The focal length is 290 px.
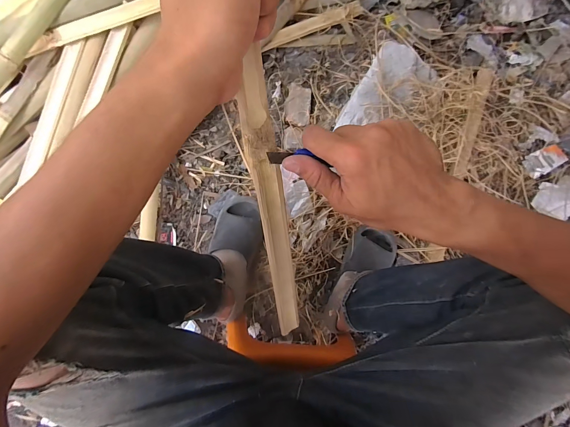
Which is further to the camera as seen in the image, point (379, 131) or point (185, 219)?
point (185, 219)

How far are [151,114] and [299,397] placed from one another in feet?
1.359

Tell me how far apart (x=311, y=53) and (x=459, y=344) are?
777mm

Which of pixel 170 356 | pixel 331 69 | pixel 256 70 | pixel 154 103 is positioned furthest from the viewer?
pixel 331 69

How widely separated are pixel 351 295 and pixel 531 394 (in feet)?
1.150

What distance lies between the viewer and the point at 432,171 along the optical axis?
0.796ft

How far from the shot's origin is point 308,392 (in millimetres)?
422

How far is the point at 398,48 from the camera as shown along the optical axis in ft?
2.425

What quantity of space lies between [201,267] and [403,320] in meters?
0.388

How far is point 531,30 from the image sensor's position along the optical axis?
2.938 feet

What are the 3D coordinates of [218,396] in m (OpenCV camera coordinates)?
(-0.088, 0.241, 0.388)

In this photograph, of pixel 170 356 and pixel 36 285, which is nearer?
pixel 36 285

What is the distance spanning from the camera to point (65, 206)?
0.175 metres

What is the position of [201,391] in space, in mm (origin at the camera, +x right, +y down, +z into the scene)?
(-106, 225, 372)

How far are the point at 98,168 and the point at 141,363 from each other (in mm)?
234

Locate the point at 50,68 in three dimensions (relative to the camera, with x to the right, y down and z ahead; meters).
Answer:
(-0.523, -0.322, 0.656)

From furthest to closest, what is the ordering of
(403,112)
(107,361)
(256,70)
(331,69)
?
(331,69) > (403,112) > (107,361) > (256,70)

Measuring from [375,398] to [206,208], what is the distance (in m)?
0.556

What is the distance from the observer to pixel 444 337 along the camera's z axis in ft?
1.249

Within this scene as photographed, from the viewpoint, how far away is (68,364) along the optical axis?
266 millimetres

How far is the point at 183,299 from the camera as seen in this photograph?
47.0 centimetres

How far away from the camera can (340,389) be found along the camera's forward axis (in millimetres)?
417

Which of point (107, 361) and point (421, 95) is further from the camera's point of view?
point (421, 95)
